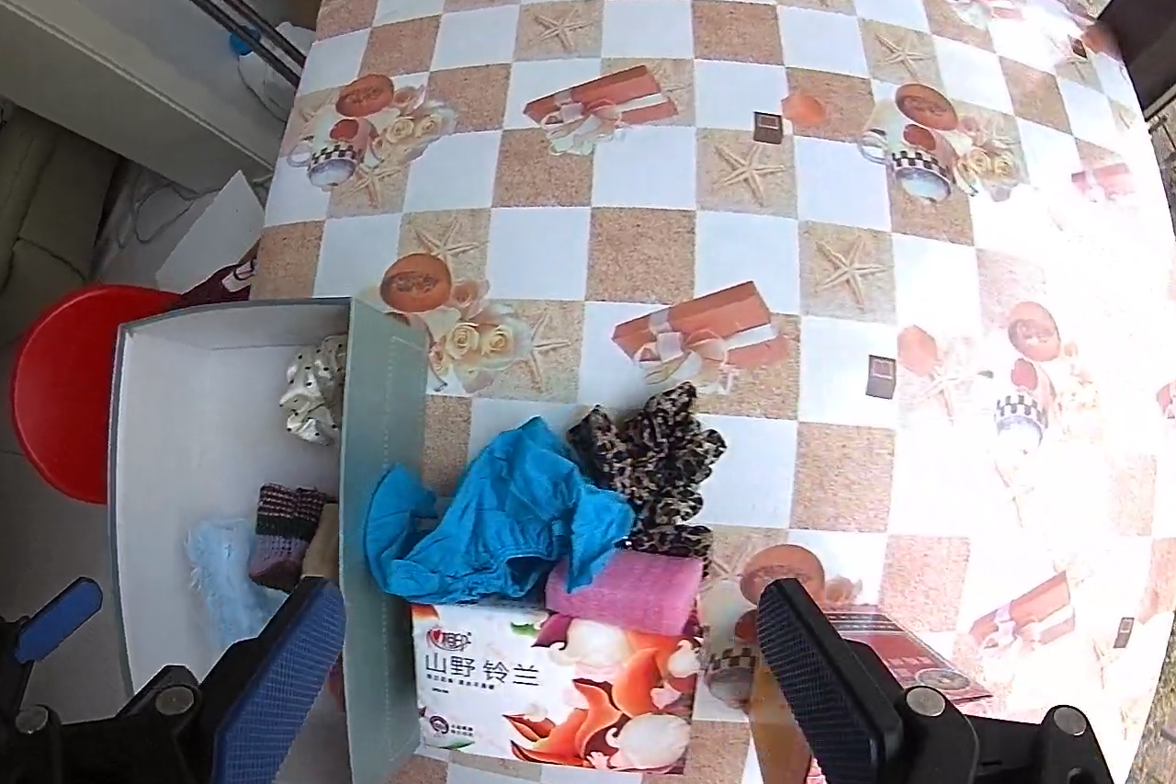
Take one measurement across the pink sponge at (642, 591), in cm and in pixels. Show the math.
True size ≈ 7.3 cm
Edges: (547, 579), (695, 599)
Size in pixels = √((695 - 547)² + (599 - 579)²) = 149 px
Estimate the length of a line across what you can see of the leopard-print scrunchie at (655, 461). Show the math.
True size ≈ 8.9 cm
Edges: (633, 415), (707, 561)
Size in pixels = √((707 - 633)² + (561 - 415)²) = 164 px
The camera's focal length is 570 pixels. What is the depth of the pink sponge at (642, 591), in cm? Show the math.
Depth = focal length · true size / size in pixels = 570 · 7.3 / 149 = 27.9 cm
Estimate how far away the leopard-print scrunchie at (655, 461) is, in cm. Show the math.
Depth = focal length · true size / size in pixels = 570 · 8.9 / 164 = 30.9 cm
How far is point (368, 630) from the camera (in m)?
0.281
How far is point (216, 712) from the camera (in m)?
0.069
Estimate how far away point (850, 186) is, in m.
0.306
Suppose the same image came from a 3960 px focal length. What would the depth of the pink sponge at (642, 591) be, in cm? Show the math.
Depth = focal length · true size / size in pixels = 3960 · 7.3 / 149 = 194.0 cm
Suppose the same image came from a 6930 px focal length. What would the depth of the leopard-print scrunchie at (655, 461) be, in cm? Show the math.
Depth = focal length · true size / size in pixels = 6930 · 8.9 / 164 = 376.1 cm
